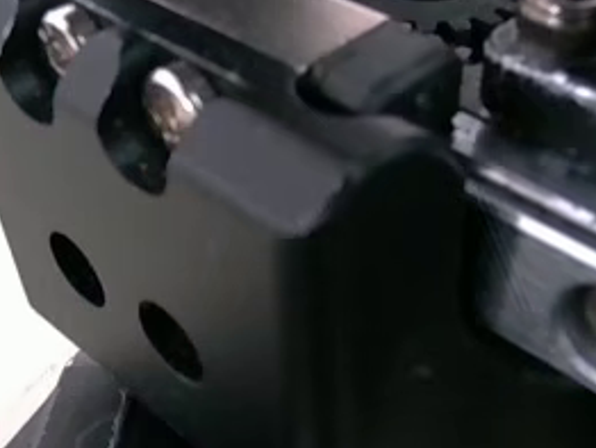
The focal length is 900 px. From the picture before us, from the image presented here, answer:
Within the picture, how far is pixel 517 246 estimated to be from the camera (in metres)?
0.053

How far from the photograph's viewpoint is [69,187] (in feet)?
0.199

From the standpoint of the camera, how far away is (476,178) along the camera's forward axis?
5.4 cm

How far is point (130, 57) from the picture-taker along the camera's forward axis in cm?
5.6

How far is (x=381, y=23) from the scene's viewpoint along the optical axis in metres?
0.057

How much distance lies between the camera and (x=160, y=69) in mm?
56

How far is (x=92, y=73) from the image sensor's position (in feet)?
0.186

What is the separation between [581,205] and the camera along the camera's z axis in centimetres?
5.2
